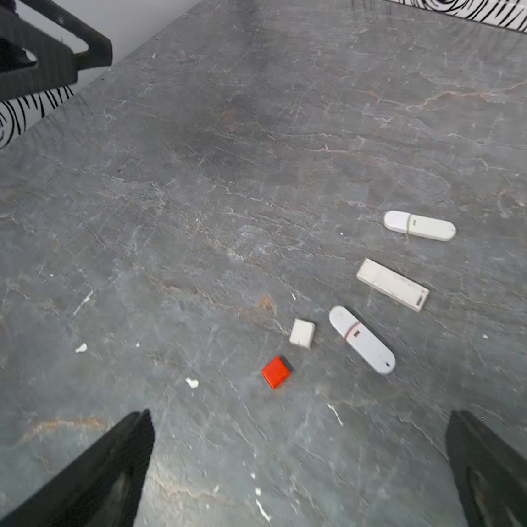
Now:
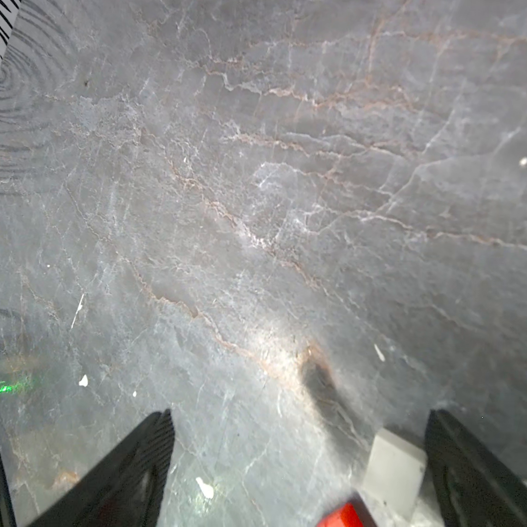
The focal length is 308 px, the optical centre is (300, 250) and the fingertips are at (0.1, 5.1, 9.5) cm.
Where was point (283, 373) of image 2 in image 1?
[248, 312]
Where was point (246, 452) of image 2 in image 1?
[223, 354]
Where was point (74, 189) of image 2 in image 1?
[95, 227]
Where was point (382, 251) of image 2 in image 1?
[296, 260]
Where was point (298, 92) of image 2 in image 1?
[264, 201]
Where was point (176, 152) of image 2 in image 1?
[191, 215]
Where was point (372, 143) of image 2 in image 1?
[294, 223]
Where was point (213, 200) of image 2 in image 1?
[214, 239]
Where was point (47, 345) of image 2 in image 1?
[38, 331]
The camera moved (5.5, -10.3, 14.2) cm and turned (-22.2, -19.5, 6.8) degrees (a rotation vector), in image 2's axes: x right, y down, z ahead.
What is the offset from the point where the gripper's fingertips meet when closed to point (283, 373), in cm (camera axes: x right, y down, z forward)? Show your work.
Match in image 1: (248, 312)
Lens distortion: small
Corrected for the turn = (248, 312) rotated by (22.2, 19.5, -6.8) degrees = (355, 190)
Shift in y = 190 - 373 = -183 px
Pixels from centre = 190 - 250 = -60 px
Depth = (focal length · move down - pixels from centre · move ahead) / shift = (308 · (-10.3) - (-60) · 14.2) / (-183) = (-3172.4 - (-852)) / (-183) = -2320.4 / (-183) = 12.7 cm
Right of the camera ≈ -0.7 cm
Down from the camera ≈ 4.7 cm
From the fingertips = (right, down, depth) - fingertips = (-0.7, 4.7, 12.7) - (0.1, 5.1, 9.5) = (-0.8, -0.4, 3.2) cm
Is that point where the fingertips would close? no
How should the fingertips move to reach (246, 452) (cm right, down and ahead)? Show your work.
Match in image 1: (223, 354)
Lens distortion: small
Corrected for the turn = (223, 354) rotated by (22.2, 19.5, -6.8) degrees = (337, 231)
Shift in y = 231 - 452 = -221 px
Pixels from centre = 231 - 250 = -19 px
Depth = (focal length · move down - pixels from centre · move ahead) / shift = (308 · (-10.3) - (-19) · 14.2) / (-221) = (-3172.4 - (-269.8)) / (-221) = -2902.6 / (-221) = 13.1 cm
Right of the camera ≈ -2.3 cm
Down from the camera ≈ 8.0 cm
From the fingertips = (right, down, depth) - fingertips = (-2.3, 8.0, 13.1) - (0.1, 5.1, 9.5) = (-2.4, 2.9, 3.6) cm
Is that point where the fingertips would close? no
